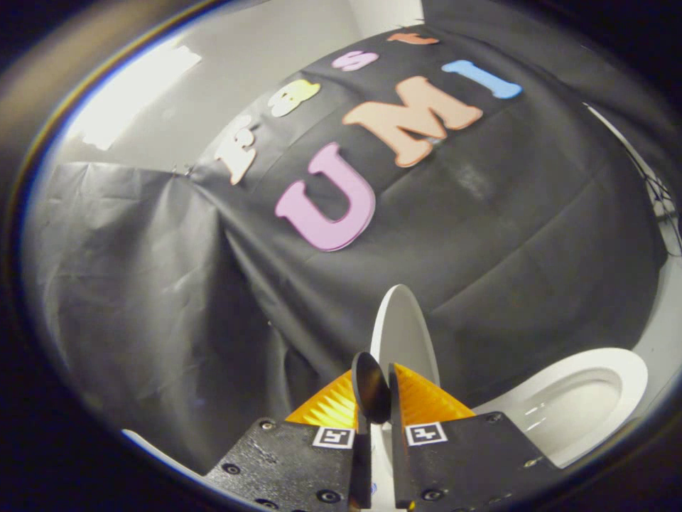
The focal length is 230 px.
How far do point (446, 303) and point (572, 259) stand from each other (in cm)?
31.0

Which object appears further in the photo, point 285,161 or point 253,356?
point 285,161

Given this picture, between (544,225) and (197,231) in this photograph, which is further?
(197,231)

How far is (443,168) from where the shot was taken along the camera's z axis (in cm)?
43.4

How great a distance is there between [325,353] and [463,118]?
757 millimetres

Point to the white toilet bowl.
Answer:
(578, 405)

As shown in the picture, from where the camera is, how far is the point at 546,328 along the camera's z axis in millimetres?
305

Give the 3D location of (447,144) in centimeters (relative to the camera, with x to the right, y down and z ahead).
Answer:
(23.4, -30.5, 43.0)

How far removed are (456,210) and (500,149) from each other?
21.6 cm

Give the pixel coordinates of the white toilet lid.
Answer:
(403, 333)

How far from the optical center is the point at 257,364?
0.456m

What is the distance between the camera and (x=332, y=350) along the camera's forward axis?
0.512m

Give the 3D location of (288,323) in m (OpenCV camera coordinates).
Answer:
(-0.143, 0.201, 0.569)

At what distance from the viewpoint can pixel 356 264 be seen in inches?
20.51

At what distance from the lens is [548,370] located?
284mm

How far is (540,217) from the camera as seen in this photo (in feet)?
1.082

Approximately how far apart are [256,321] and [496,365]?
599 millimetres

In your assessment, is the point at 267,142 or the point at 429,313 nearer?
the point at 429,313

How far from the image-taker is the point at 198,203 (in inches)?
33.67
